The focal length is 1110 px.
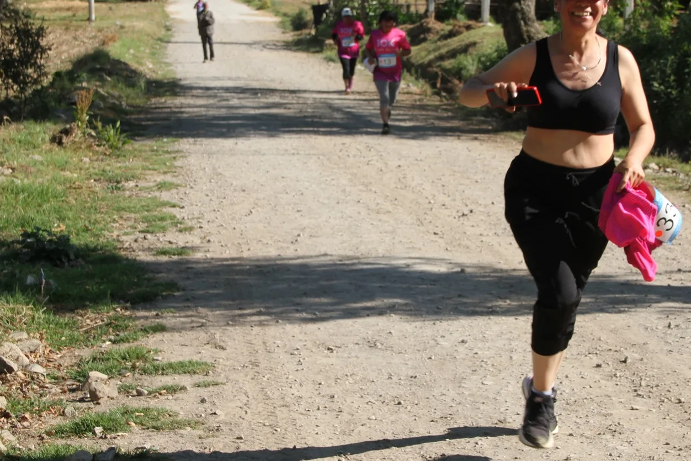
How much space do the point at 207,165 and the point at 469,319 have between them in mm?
7070

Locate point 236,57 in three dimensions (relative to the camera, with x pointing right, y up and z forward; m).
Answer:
(-3.26, 5.20, 33.64)

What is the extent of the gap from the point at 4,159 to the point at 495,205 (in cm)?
541

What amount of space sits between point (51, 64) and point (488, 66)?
38.6 feet

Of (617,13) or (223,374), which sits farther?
(617,13)

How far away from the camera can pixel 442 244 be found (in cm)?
946

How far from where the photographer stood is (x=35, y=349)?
6.66 m

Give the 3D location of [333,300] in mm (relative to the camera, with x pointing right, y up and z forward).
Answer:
(-85, -483, 7758)

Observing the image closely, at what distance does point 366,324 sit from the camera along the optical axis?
23.5ft

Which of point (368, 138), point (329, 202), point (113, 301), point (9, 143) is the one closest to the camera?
point (113, 301)

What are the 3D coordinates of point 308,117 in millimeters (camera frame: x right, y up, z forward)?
(-624, 1908, 18840)

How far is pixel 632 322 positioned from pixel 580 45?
2.85m

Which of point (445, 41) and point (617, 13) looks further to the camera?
point (445, 41)

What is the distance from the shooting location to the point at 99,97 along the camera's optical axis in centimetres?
1919

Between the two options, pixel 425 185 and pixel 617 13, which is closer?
pixel 425 185

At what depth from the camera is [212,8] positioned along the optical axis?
60.5 m

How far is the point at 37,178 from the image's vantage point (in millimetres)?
11613

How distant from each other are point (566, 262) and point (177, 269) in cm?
459

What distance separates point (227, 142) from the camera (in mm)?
15751

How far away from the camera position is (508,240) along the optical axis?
379 inches

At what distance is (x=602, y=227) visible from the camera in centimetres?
464

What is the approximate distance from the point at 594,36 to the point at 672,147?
11.6 m

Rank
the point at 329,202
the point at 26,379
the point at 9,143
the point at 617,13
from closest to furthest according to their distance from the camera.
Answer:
the point at 26,379, the point at 329,202, the point at 9,143, the point at 617,13
